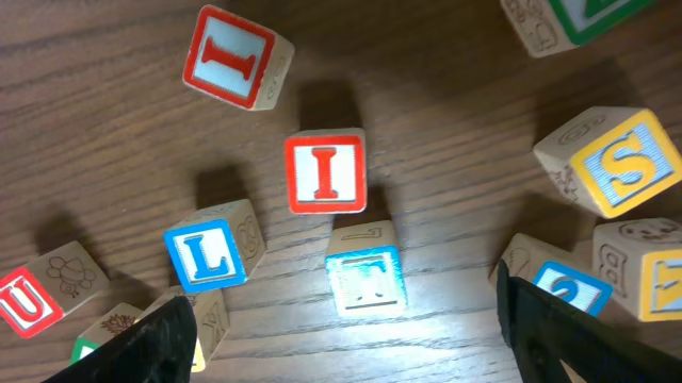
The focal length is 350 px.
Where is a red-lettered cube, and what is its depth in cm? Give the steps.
Location: (323, 152)
Endpoints: (323, 130), (328, 213)
Size in pixels = √((328 − 323)² + (213 − 130)²) = 83 px
Real size ≈ 3.2 cm
Distance = focal length × real size ÷ size in pixels = 350 × 3.2 ÷ 83 = 13.5 cm
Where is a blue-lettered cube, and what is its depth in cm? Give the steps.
Location: (214, 239)
Endpoints: (173, 262), (260, 233)
Size in pixels = √((260 − 173)² + (262 − 233)²) = 92 px
Real size ≈ 4.0 cm
Distance = focal length × real size ÷ size in pixels = 350 × 4.0 ÷ 92 = 15.2 cm
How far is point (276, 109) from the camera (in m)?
0.158
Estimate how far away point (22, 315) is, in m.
0.163
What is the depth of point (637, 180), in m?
0.122
